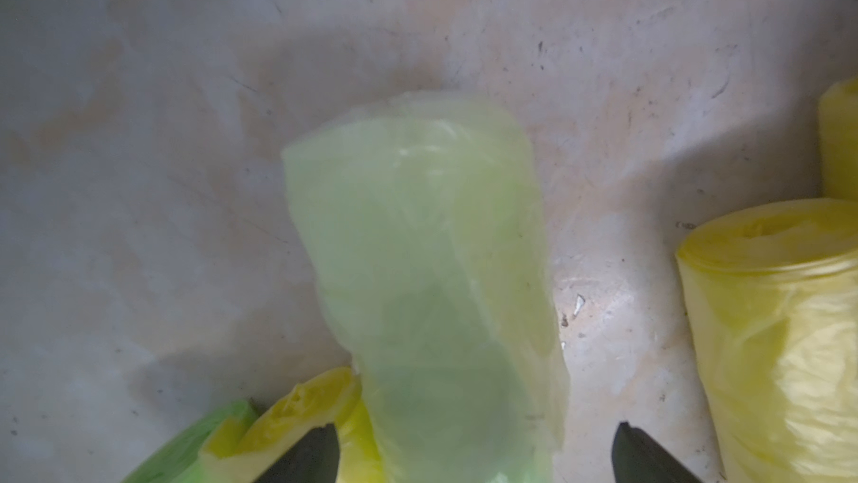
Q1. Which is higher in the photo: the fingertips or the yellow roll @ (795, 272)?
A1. The yellow roll @ (795, 272) is higher in the photo.

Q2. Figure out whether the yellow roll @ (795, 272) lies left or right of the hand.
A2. My answer: right.

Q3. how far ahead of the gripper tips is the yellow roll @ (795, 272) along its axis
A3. 12mm ahead.

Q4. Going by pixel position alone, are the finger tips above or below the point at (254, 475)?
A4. The finger tips appear above the point at (254, 475) in the 2D image.

